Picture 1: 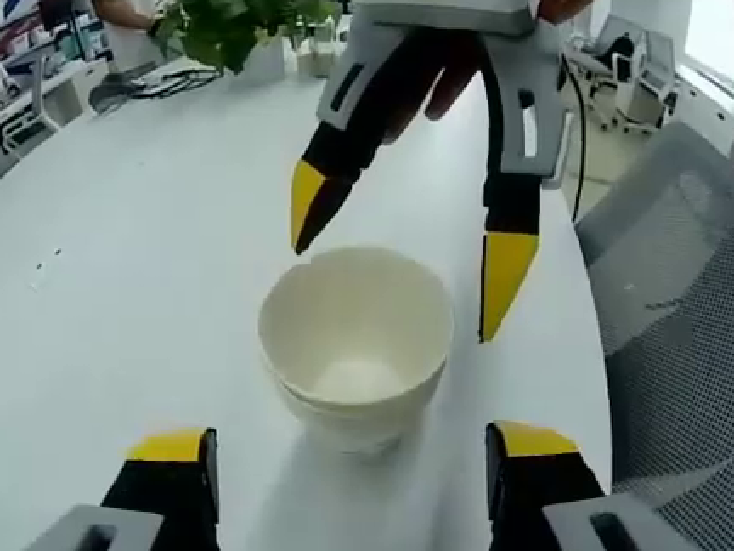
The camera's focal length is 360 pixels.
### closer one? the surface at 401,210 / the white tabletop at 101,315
The white tabletop at 101,315.

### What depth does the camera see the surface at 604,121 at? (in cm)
Approx. 242.5 centimetres.

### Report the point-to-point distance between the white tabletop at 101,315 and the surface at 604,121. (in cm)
Approx. 345.7 centimetres.

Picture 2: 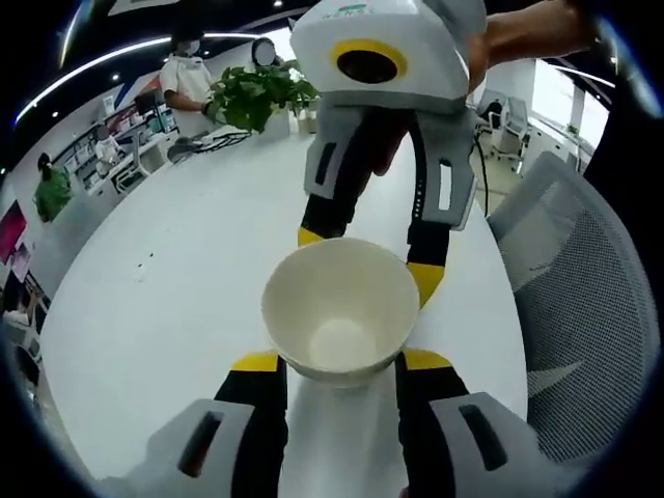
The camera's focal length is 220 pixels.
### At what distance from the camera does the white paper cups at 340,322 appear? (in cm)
Approx. 13.3 centimetres.

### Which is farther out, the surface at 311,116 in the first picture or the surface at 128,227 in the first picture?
The surface at 311,116 in the first picture.

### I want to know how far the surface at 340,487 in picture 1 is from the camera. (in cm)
Approx. 18.8 centimetres.

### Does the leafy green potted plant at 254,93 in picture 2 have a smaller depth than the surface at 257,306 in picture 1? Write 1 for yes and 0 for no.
0

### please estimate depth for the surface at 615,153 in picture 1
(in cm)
Approx. 216.4 centimetres.

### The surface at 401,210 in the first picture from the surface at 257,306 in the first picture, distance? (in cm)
Approx. 17.6 centimetres.

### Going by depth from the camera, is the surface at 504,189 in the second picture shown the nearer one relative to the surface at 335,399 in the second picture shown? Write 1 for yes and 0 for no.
0

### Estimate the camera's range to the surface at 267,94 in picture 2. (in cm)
Approx. 52.0 centimetres.

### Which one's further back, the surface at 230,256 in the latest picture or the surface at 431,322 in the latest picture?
The surface at 230,256 in the latest picture.

